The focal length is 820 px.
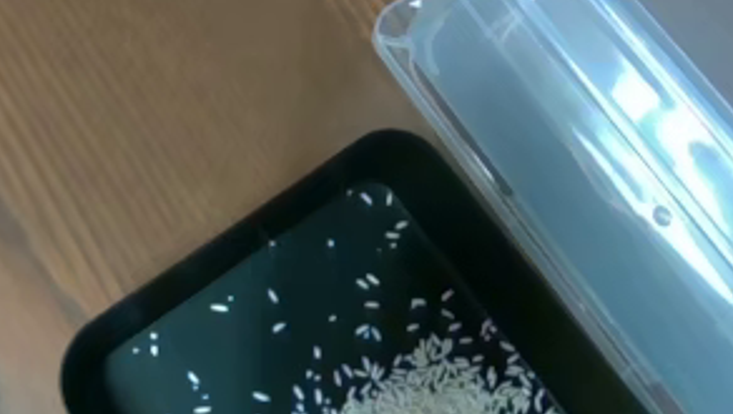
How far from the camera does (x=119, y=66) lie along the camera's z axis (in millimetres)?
372

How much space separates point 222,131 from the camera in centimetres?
37.8

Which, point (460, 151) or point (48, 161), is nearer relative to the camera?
point (48, 161)

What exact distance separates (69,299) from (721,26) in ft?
1.075

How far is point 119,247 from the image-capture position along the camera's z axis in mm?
347

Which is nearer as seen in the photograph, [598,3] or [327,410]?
[327,410]

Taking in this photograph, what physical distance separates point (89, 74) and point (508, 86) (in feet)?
0.622

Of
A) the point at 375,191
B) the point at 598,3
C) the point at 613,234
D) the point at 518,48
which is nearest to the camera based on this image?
the point at 518,48

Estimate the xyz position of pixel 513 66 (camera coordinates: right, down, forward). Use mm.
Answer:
(59, -58, 351)

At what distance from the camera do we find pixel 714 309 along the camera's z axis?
33.6 centimetres

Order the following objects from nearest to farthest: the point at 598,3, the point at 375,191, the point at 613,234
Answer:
the point at 613,234
the point at 375,191
the point at 598,3

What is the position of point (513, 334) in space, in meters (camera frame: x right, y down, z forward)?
(0.063, 0.057, 0.388)

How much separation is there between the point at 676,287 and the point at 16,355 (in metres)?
0.267

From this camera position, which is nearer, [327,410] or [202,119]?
[327,410]

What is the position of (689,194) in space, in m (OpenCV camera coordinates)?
(0.158, -0.007, 0.444)

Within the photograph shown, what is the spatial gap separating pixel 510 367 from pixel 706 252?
9.9 cm

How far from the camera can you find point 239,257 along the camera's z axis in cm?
35.9

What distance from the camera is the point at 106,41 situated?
1.227 ft

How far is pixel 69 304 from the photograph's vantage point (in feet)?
1.091

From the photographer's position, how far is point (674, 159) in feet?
1.462

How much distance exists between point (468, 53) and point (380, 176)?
68 mm

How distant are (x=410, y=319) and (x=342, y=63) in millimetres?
129

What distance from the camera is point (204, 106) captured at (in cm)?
37.9
